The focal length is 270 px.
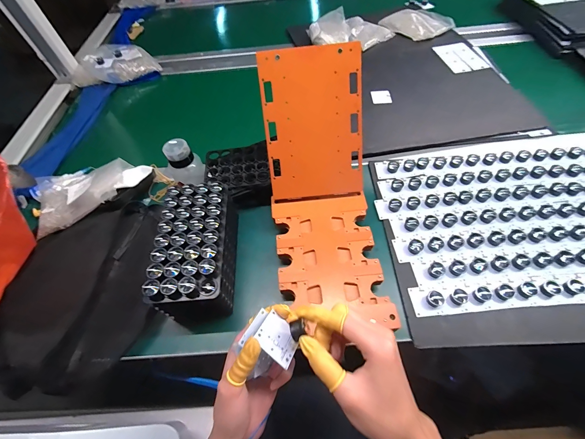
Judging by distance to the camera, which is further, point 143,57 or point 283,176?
point 143,57

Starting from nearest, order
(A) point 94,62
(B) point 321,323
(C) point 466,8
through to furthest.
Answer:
(B) point 321,323 < (A) point 94,62 < (C) point 466,8

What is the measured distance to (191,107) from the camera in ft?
3.14

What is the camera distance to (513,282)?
0.41 meters

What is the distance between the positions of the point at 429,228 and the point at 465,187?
0.409 feet

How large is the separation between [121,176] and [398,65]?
779mm

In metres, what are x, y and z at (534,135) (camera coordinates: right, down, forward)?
(0.521, -0.180, 0.583)

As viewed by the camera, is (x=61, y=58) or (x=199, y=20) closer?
(x=61, y=58)

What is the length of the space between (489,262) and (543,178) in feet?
0.75

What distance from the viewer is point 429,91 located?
73.7cm

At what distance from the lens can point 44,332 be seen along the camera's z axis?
38.7 centimetres

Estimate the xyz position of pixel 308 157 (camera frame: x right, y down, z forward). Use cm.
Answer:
(2.8, -10.8, 46.5)

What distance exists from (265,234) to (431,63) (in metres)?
0.67

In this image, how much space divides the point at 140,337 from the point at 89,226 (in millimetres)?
225

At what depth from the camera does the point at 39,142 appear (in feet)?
2.30

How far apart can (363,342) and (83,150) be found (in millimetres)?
798

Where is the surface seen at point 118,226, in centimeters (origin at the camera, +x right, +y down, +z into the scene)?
(-31.0, 1.2, 47.6)

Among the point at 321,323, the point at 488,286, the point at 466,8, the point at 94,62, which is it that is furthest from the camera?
the point at 466,8

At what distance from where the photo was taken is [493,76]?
67.0 cm

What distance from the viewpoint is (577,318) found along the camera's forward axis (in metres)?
0.39

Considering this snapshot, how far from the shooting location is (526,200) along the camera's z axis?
0.49 metres

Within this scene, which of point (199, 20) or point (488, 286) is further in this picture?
point (199, 20)

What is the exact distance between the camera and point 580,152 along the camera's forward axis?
0.53 meters
